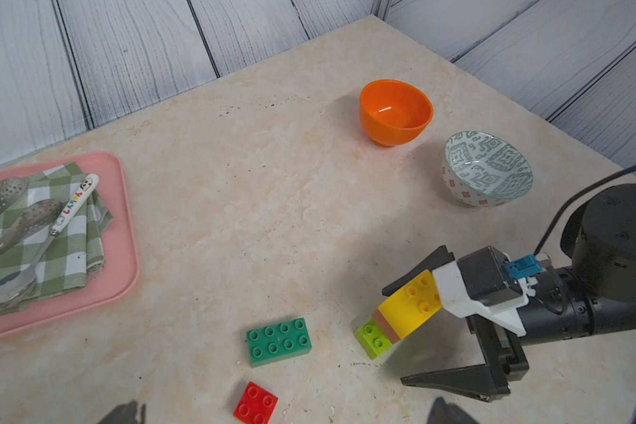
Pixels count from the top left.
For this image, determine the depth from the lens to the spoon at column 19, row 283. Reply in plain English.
The range from the camera to the spoon at column 19, row 283 is 32.6 cm.
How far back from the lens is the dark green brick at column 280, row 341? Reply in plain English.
The z-distance from the camera to the dark green brick at column 280, row 341 is 32.7 cm.
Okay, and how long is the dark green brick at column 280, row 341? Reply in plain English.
In real life, the dark green brick at column 280, row 341 is about 6.3 cm long.
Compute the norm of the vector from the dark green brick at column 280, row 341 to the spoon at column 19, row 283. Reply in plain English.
The dark green brick at column 280, row 341 and the spoon at column 19, row 283 sit about 27.3 cm from each other.
